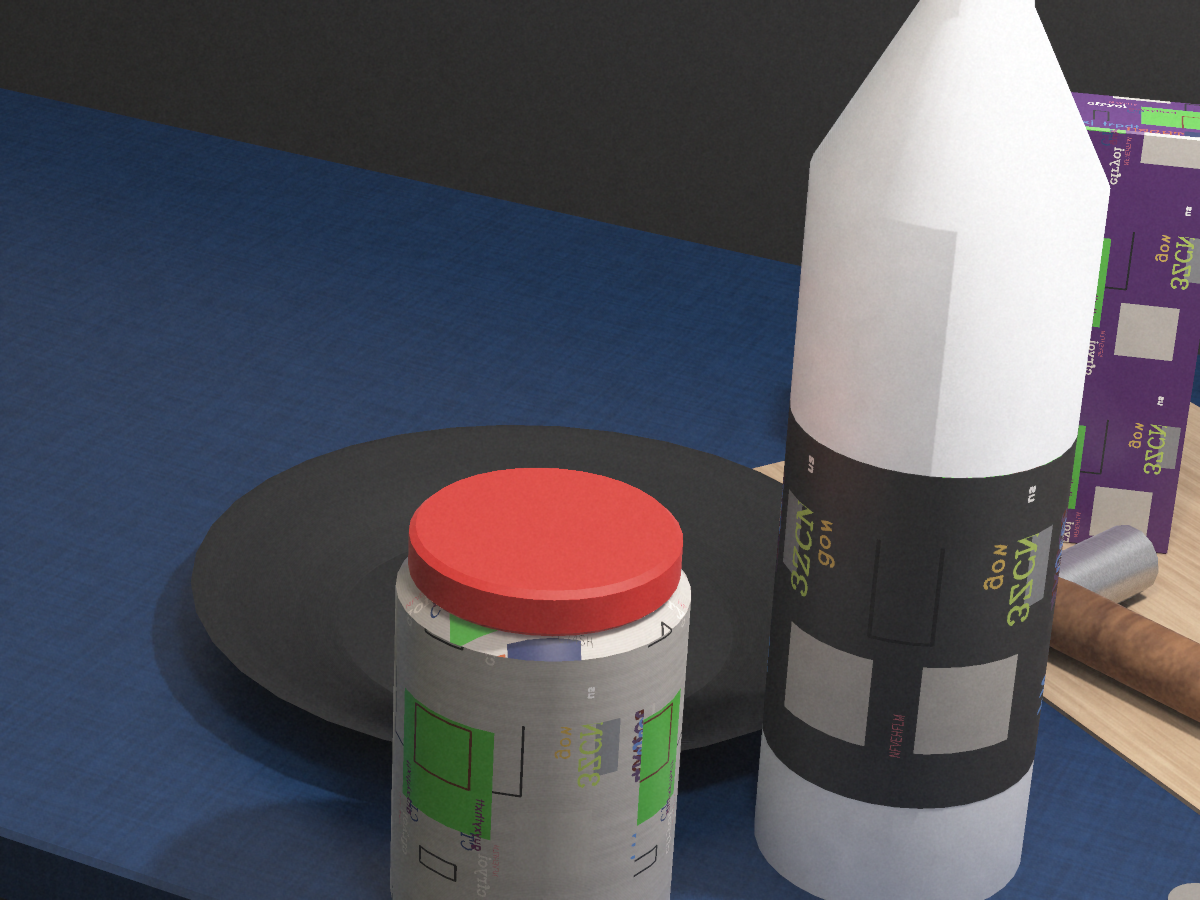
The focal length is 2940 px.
### How far away does the spot at pixel (536, 811) sit from the point where this was shot (cm)?
85.8

### What's the depth to the spot at pixel (167, 456) (cm)?
119.0

### From this vantage point, how far off is the jar near (538, 691) (cm)?
84.0

### How far is the spot at pixel (658, 587) from where the picture was taken (cm)?
84.8

